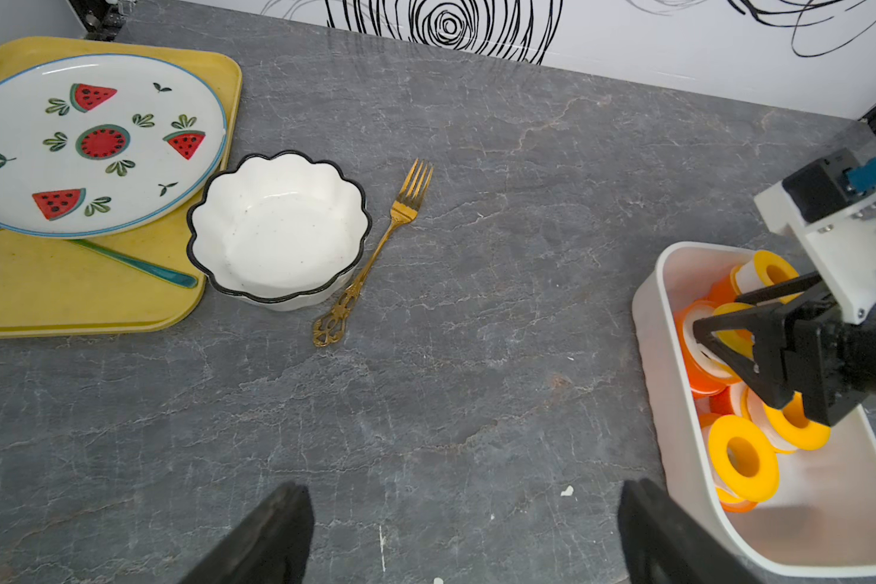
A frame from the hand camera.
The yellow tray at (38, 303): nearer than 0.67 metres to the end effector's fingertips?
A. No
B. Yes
B
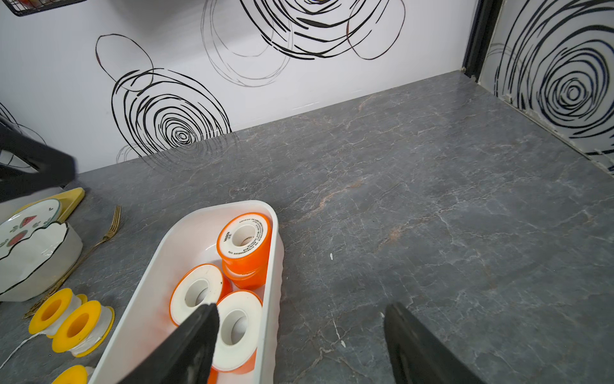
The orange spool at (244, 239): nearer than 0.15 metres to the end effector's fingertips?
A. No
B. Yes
A
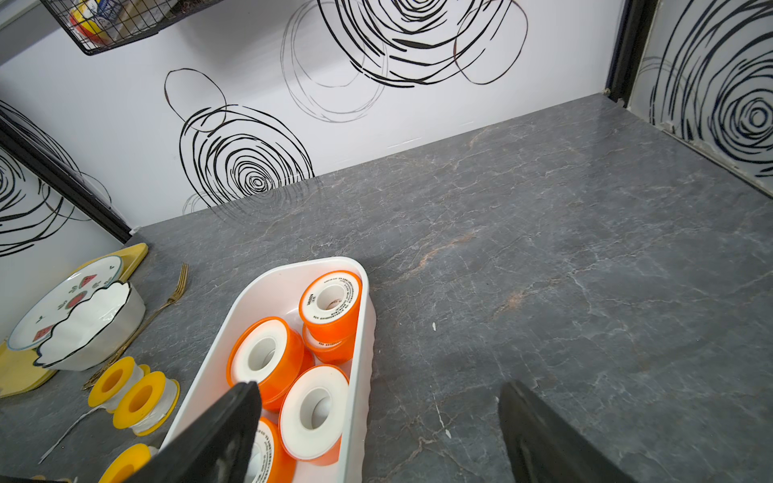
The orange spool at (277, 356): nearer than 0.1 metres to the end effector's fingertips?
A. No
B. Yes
A
